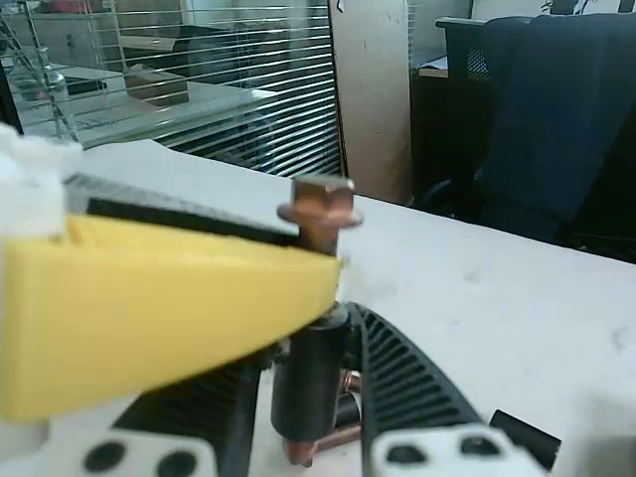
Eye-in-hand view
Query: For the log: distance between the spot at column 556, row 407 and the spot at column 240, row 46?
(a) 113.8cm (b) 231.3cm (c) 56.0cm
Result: (a)
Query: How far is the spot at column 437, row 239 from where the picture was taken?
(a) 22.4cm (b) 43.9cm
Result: (b)
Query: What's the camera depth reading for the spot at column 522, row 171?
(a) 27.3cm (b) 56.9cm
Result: (b)
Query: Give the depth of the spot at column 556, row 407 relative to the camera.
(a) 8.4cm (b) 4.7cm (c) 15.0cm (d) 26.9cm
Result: (d)
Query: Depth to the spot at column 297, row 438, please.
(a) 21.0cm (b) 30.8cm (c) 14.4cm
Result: (c)
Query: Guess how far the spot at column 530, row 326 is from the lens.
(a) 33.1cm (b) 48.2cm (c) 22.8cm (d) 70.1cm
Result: (a)
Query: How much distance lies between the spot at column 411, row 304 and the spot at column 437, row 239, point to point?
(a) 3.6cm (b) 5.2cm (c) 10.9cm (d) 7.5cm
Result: (c)
